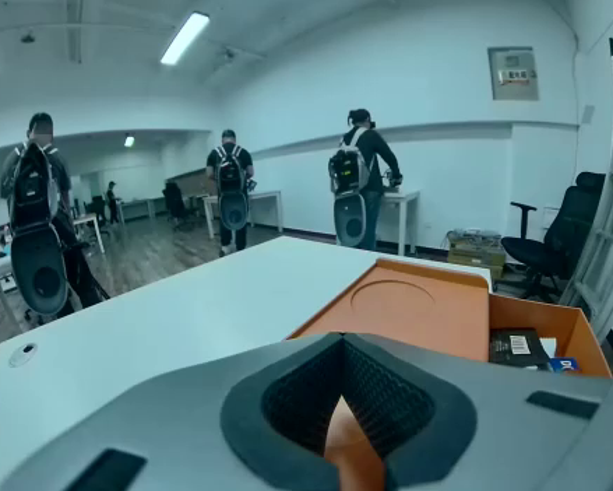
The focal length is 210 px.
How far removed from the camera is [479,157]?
1.565 m

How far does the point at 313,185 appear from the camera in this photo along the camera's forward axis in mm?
3028

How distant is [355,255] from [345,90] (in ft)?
8.451

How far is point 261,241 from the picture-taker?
3273 millimetres

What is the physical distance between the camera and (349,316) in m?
0.178

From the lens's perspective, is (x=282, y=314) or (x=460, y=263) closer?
(x=282, y=314)

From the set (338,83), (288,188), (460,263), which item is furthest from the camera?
(288,188)

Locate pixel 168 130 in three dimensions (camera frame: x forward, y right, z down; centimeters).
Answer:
(343.9, -270.0, -211.0)

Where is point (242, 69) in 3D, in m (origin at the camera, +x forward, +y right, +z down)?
(3.169, -1.297, -3.198)

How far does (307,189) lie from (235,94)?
8.209 feet

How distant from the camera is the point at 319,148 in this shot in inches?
109.05

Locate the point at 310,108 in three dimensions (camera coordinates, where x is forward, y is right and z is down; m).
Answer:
(2.585, 0.012, -1.877)

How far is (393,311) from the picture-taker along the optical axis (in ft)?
0.578

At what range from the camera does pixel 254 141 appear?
348.1cm

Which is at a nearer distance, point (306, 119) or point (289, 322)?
point (289, 322)

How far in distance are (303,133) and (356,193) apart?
1.709m

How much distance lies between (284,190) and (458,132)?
2.646 m

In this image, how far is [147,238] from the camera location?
404.2cm

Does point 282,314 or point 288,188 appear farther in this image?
point 288,188

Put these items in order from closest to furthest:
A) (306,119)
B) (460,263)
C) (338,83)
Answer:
1. (460,263)
2. (338,83)
3. (306,119)

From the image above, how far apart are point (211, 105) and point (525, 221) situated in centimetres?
533.8

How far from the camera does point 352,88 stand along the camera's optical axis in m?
2.121

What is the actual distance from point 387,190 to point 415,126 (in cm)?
81.8
